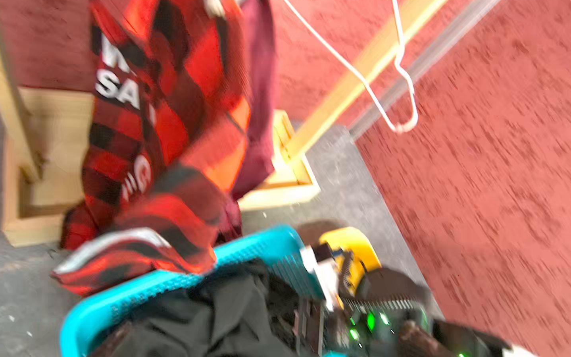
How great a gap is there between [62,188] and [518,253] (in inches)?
37.14

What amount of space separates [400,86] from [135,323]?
881 mm

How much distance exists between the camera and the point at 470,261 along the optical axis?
728 millimetres

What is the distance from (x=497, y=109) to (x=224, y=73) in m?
0.770

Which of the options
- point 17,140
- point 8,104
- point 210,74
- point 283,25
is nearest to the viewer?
point 210,74

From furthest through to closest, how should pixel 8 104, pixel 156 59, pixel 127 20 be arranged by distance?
pixel 8 104 > pixel 156 59 > pixel 127 20

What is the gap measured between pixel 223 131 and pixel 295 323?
310 mm

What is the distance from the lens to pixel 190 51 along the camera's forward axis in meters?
0.172

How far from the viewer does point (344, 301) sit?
13.58 inches

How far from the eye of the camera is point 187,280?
1.209 ft

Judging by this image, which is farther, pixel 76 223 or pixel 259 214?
pixel 259 214

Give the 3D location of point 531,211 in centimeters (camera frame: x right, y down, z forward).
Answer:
(54.6, 6.9, 63.4)

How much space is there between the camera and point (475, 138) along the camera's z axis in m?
0.720

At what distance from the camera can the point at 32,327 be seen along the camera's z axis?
1.041ft

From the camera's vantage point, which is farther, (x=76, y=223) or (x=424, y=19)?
(x=424, y=19)

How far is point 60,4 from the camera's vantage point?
0.393m

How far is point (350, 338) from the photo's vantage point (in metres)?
0.334

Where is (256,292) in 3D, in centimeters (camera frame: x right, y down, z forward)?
(-4.1, 15.0, 37.0)

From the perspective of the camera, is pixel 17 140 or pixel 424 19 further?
pixel 424 19

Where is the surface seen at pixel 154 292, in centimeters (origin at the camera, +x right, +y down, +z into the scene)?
(-17.3, 14.0, 33.5)

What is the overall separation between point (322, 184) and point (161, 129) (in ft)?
1.910

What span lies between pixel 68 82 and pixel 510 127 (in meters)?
0.959

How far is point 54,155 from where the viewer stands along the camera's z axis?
0.427 meters
